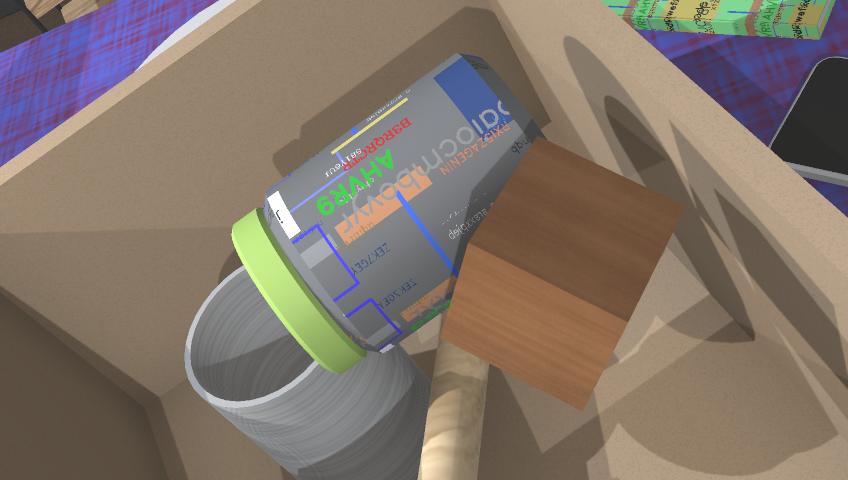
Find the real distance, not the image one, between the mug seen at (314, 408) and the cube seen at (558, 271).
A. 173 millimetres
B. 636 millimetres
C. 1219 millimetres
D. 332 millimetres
A

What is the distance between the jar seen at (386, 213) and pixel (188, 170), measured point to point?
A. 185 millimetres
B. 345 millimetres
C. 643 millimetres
A

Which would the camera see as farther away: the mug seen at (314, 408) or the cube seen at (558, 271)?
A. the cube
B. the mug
B

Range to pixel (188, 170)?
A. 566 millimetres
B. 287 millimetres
A

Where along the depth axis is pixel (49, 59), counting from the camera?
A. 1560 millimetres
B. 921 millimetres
B

